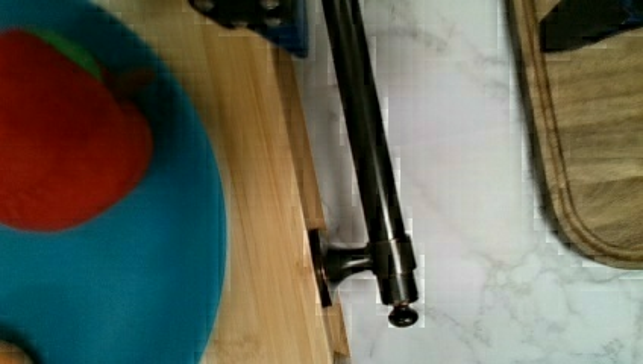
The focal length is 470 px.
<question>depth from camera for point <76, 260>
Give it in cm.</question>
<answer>I'd say 22.3 cm.</answer>
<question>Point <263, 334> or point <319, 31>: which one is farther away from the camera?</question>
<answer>The farther one is point <319, 31>.</answer>
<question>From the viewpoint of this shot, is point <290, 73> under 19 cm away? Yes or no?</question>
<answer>no</answer>
